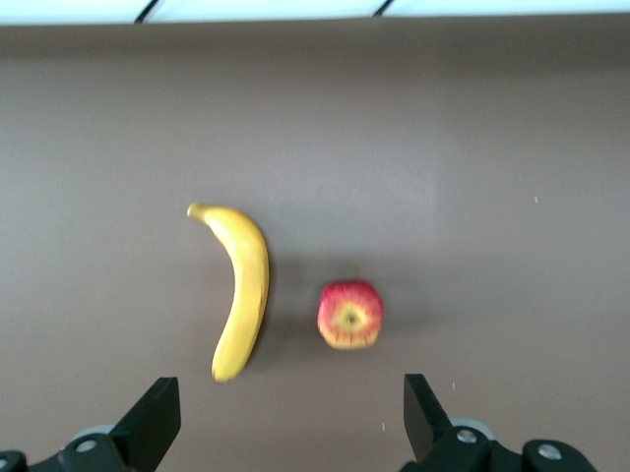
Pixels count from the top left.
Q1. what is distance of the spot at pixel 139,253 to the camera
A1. 0.423 m

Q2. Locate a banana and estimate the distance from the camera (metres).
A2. 244,291, 0.382 m

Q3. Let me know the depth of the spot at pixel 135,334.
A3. 0.427 m

